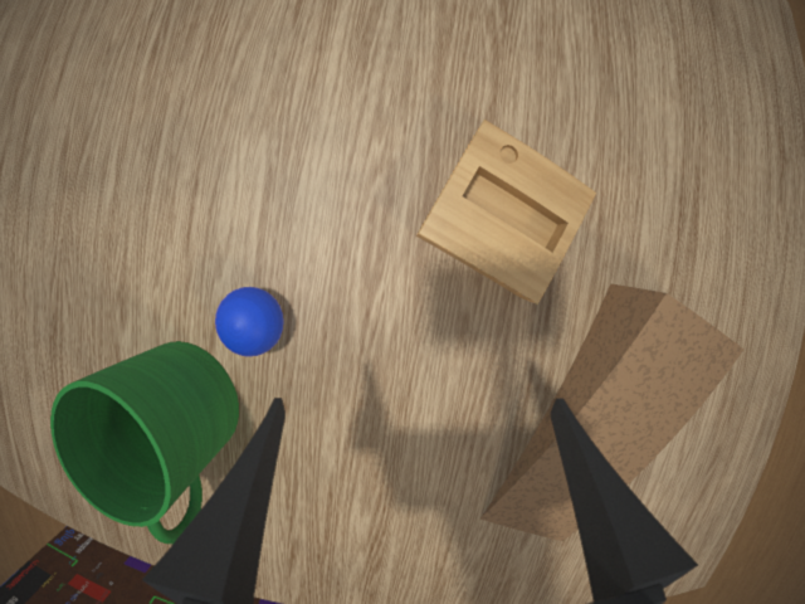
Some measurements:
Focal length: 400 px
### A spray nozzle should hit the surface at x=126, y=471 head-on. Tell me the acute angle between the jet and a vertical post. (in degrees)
90°.

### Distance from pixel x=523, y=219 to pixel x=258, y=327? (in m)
0.169 m.

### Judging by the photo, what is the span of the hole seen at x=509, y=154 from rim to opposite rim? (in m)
0.011 m.

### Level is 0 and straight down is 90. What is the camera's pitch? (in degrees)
83°.

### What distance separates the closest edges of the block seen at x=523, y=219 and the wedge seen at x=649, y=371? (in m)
0.053 m.

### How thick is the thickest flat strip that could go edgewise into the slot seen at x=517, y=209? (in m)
0.021 m.

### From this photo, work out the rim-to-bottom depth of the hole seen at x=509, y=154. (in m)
0.005 m.

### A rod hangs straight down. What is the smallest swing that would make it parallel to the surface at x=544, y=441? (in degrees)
1°.

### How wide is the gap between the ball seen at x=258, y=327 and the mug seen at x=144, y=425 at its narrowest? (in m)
0.026 m.

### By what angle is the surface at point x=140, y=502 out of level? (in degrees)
90°.

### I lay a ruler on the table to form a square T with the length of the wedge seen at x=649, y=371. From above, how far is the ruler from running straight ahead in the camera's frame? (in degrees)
65°.

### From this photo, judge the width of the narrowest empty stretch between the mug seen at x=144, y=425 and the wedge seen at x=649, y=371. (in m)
0.195 m.

